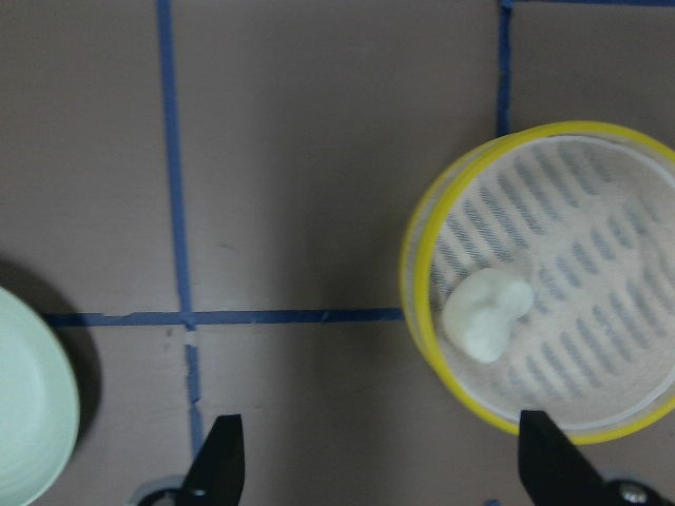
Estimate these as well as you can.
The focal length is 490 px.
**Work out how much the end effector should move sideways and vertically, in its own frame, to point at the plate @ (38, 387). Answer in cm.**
24.6 to the left, then 6.8 down

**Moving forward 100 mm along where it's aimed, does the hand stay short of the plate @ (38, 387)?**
yep

